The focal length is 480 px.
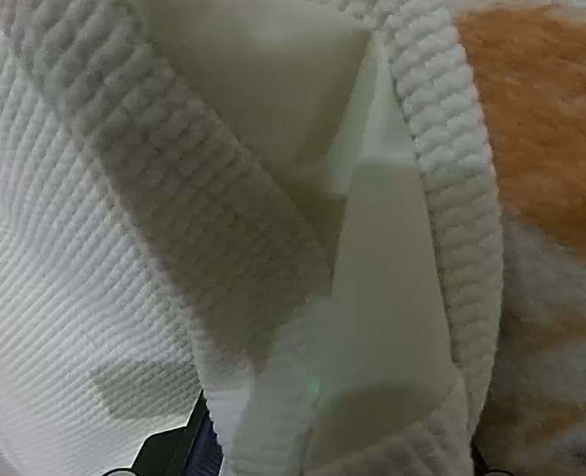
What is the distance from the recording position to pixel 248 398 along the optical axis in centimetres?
8.3

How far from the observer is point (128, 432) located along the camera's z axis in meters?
0.114

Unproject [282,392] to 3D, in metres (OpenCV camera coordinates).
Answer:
(-0.002, 0.026, 0.078)

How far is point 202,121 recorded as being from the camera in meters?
0.073

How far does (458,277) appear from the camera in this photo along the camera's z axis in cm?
6.9

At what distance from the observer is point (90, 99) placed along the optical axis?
6.8 centimetres

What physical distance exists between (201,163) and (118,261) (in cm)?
3.1

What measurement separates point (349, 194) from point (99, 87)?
1.67 inches

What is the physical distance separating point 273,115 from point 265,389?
0.046 m

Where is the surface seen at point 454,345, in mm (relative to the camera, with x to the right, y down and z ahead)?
(25, 16, 69)

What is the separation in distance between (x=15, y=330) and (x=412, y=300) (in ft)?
0.379

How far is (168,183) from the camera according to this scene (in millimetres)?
75

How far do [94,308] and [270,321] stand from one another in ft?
0.155

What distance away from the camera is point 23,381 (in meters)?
0.131

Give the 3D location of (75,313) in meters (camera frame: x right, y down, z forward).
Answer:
(-0.053, 0.017, 0.106)

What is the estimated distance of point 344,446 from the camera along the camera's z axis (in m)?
0.062

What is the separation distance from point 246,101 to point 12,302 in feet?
0.304

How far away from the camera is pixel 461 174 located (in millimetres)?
66
